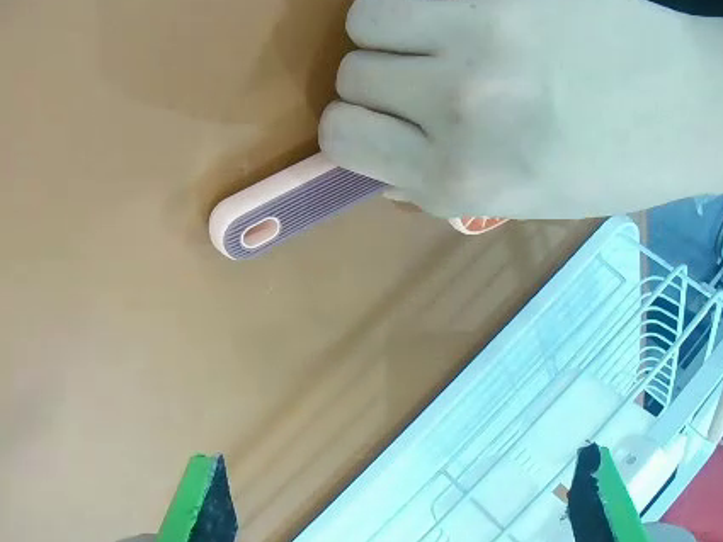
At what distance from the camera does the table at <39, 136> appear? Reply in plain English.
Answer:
About 18.2 cm from the camera.
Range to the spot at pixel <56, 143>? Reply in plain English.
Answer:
Maybe 18.7 cm.
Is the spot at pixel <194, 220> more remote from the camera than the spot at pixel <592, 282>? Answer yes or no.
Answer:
No.
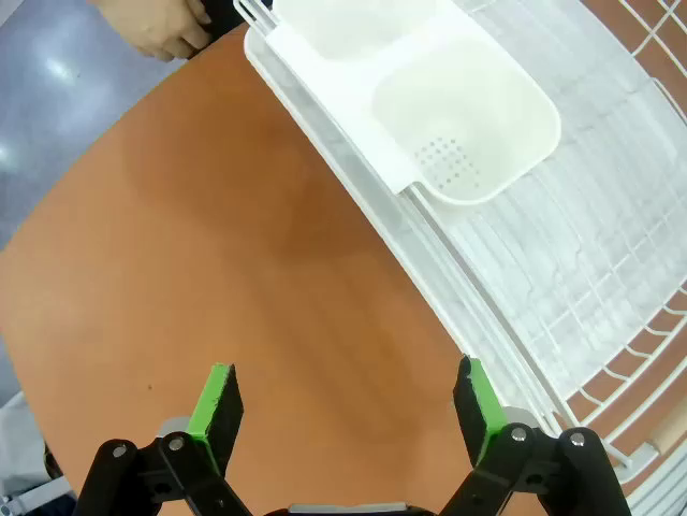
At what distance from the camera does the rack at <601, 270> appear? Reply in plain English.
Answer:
About 27.6 cm from the camera.
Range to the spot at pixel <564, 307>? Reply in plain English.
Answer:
Maybe 27.5 cm.
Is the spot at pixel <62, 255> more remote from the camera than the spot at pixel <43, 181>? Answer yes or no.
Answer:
No.
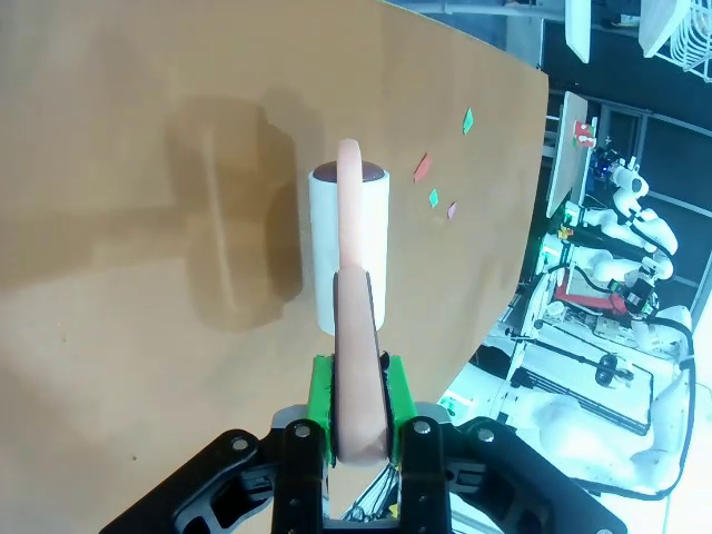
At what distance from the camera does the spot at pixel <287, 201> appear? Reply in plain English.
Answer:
About 24.9 cm from the camera.
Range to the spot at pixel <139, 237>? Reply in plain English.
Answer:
Maybe 17.2 cm.
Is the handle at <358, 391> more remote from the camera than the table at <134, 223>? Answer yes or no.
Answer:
No.
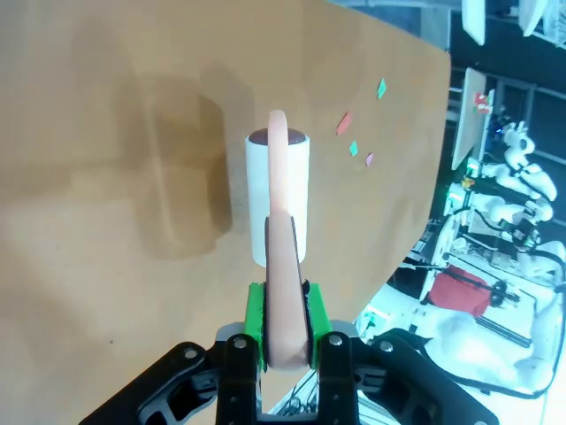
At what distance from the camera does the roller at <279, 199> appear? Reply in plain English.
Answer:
About 16.8 cm from the camera.
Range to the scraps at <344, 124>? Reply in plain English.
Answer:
Maybe 38.5 cm.
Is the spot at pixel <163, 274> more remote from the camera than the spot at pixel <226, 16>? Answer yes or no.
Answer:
Yes.
